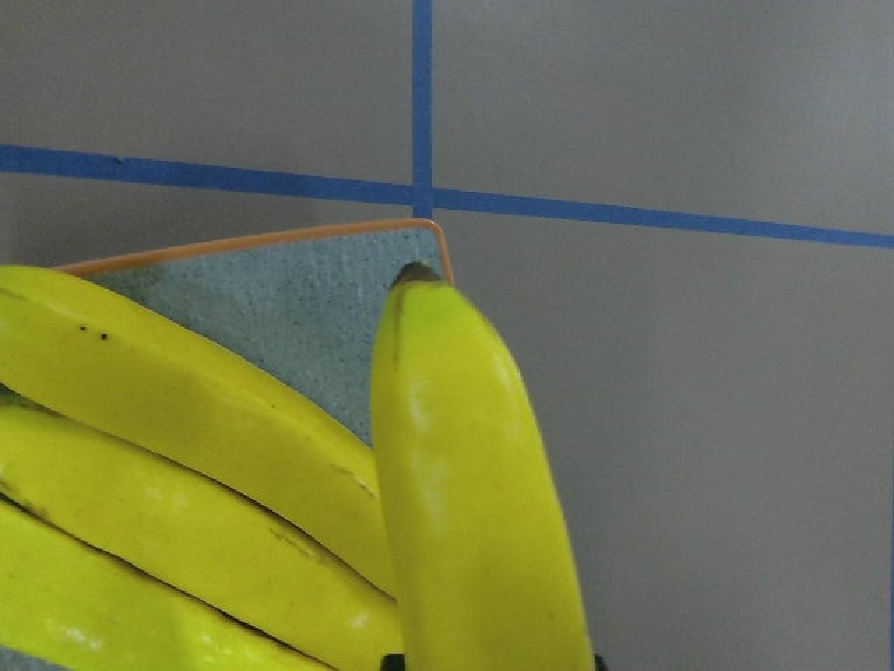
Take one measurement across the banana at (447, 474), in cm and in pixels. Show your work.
Real span ≈ 3.4 cm
Endpoints: (380, 485), (546, 460)
Span in the image = √((546 − 380)² + (485 − 460)²) = 168 px
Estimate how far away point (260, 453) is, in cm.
21.1
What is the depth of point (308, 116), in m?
0.30
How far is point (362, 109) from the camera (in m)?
0.31
